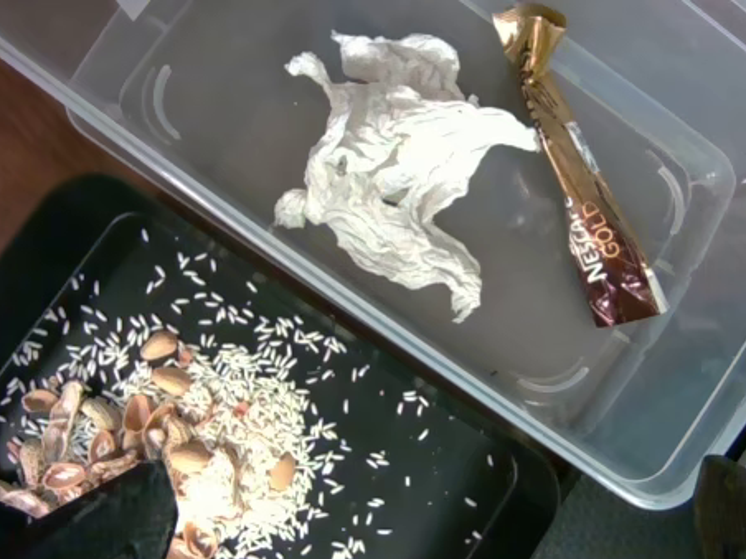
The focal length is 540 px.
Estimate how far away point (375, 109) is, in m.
0.242
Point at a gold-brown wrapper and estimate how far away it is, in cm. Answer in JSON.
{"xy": [626, 297], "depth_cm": 27.0}
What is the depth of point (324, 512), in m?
0.273
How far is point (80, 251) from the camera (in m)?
0.265
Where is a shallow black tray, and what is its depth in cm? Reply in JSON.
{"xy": [80, 241], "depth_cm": 26.4}
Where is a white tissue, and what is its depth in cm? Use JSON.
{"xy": [410, 137], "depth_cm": 24.2}
